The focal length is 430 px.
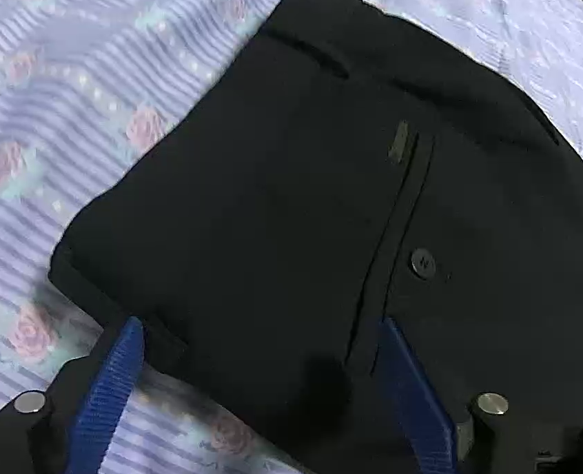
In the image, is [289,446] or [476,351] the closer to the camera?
[289,446]

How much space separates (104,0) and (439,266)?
19.8cm

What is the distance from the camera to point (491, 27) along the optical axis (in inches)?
12.31

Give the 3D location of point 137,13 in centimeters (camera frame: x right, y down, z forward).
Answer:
(-7.3, -10.7, 17.4)

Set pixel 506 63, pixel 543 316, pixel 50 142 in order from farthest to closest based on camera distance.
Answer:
pixel 506 63, pixel 543 316, pixel 50 142

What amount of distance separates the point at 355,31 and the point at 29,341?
199mm

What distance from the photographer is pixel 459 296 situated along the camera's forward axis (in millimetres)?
155

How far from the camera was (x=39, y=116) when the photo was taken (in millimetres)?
137

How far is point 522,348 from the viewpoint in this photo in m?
0.159

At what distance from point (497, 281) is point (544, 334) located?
0.128 ft

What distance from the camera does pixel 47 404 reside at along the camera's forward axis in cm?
6.6

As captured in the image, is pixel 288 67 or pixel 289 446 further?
pixel 288 67

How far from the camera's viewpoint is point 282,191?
0.140 metres

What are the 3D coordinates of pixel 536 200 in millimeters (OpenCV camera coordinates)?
(136, -18, 205)

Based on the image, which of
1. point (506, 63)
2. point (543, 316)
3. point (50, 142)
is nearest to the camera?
point (50, 142)

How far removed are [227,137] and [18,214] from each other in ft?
0.250

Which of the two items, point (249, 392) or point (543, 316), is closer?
point (249, 392)

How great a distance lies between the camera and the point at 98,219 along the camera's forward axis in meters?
0.109

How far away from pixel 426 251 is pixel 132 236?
105mm

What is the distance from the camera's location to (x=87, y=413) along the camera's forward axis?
0.069 m

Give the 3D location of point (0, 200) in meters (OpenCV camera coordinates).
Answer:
(-0.097, -0.011, 0.117)

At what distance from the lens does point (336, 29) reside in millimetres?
194

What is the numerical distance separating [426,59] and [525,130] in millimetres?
72
